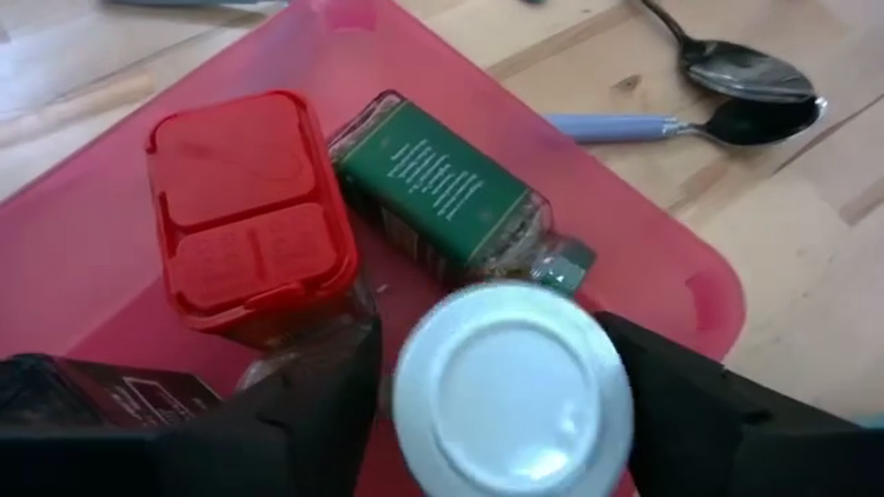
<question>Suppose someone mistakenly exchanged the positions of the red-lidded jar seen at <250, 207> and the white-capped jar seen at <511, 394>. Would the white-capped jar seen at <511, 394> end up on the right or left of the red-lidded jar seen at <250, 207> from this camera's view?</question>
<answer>left</answer>
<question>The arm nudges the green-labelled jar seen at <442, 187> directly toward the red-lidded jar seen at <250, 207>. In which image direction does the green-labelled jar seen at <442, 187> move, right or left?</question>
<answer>left</answer>
